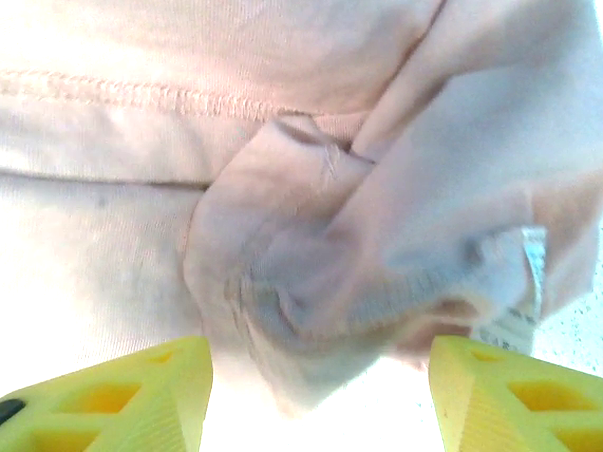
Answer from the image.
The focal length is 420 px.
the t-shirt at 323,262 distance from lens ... 0.108 m
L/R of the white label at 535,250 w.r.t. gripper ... right
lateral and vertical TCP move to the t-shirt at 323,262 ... right 0.001 m and up 0.010 m
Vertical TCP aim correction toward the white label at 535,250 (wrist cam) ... up
